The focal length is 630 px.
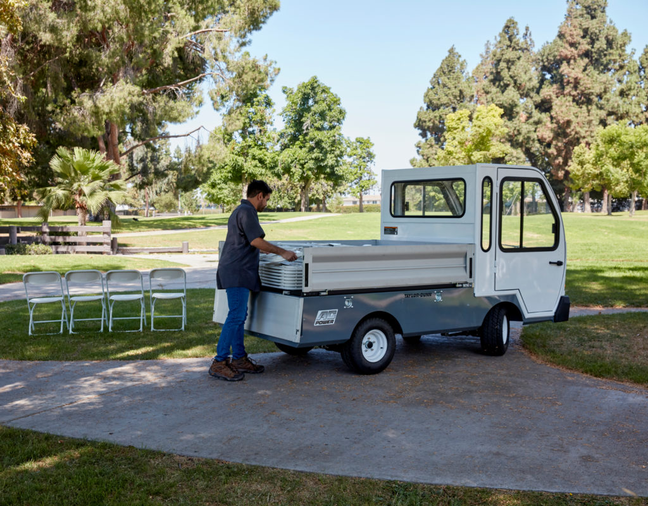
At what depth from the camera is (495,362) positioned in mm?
7645

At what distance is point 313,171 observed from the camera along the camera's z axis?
61906 millimetres

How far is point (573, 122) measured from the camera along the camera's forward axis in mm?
64812

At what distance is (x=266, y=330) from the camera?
6594 mm

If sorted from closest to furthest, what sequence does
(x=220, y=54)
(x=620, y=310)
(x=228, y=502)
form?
1. (x=228, y=502)
2. (x=620, y=310)
3. (x=220, y=54)

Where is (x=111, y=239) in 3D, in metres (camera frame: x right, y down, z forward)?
(-7.67, -0.49, 22.84)

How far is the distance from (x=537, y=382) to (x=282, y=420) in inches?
116

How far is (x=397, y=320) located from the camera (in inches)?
267

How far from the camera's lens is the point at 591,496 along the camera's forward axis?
390 cm

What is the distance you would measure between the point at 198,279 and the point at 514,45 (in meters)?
68.3

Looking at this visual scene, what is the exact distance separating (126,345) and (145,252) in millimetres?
16203

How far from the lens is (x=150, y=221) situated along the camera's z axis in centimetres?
4609

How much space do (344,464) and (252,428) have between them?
1.03 m

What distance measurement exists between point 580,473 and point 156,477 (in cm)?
282

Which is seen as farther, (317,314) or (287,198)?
(287,198)

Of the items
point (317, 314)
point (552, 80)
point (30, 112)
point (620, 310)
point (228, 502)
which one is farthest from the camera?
point (552, 80)

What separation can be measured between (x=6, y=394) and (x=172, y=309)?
5.66m

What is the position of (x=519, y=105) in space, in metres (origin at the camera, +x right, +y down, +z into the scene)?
(21.45, -16.23, 69.50)

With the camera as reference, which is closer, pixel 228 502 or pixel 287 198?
pixel 228 502

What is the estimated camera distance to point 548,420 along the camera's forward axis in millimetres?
5402

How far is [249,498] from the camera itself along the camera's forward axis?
3.81 metres

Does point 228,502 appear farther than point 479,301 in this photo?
No

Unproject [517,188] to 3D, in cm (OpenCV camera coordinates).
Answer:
(242, -80, 793)
